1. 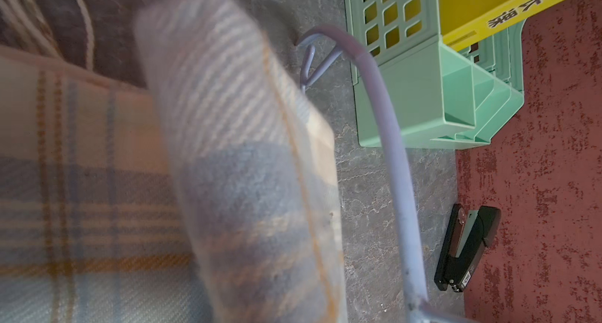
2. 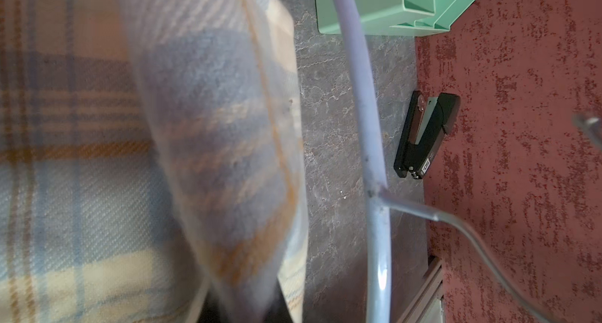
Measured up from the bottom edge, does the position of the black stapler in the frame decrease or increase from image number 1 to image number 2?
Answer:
increase
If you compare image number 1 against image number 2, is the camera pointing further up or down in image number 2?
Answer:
down
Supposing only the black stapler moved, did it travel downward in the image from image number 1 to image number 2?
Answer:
no
